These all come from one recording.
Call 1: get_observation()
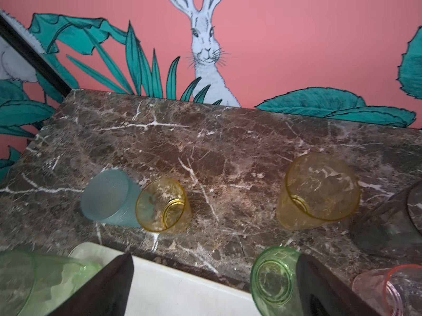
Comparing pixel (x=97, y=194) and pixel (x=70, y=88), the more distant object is pixel (x=70, y=88).
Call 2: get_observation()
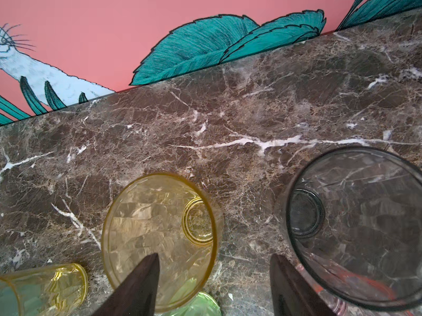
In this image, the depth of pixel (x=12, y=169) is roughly 34 cm.
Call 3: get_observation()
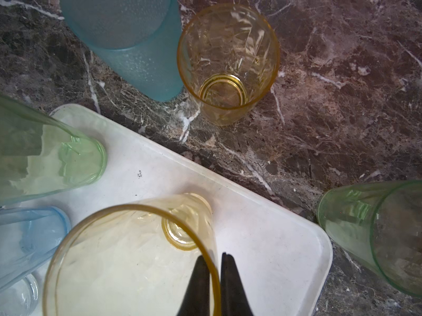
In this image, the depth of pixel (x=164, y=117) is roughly 24 cm.
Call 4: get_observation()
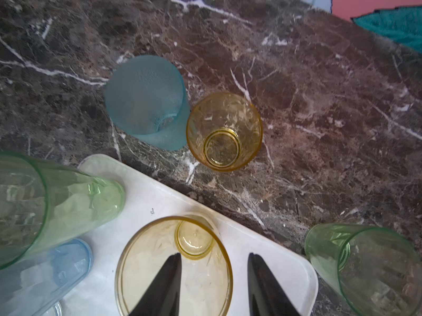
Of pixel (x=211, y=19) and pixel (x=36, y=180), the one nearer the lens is pixel (x=36, y=180).
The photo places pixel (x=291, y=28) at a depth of 31 cm.
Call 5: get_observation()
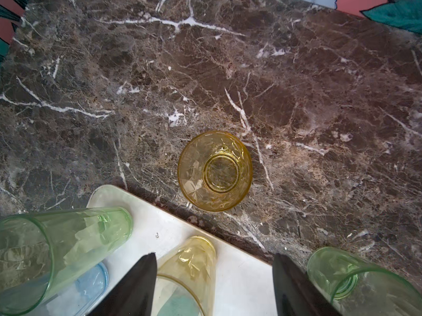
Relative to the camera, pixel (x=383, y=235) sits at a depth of 24 cm.
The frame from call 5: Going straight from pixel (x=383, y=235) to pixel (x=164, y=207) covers 32 cm.
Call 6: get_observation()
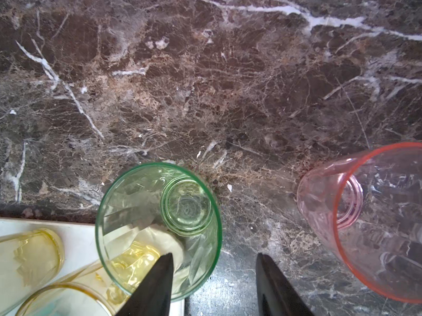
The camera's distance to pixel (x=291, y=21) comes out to 20 cm.
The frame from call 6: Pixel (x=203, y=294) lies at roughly 20 cm from the camera.
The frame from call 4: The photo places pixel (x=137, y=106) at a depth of 18 cm.
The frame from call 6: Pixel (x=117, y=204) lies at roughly 13 cm from the camera.
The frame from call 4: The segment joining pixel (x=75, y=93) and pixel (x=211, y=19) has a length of 26 cm.
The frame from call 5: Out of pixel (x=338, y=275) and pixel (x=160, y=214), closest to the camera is pixel (x=338, y=275).
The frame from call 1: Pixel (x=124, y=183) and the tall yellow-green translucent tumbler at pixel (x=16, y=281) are 16 cm apart.
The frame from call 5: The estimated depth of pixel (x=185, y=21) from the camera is 32 cm.
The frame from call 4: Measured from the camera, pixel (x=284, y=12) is 32 cm away.
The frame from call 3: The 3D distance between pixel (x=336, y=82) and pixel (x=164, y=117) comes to 23 cm.
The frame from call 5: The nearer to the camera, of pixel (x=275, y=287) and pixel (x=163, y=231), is pixel (x=275, y=287).
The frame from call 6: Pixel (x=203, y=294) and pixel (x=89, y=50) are 30 cm apart.
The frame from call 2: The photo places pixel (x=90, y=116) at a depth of 33 cm.
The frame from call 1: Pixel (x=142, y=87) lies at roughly 54 cm from the camera.
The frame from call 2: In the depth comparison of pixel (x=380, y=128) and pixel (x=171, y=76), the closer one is pixel (x=380, y=128).
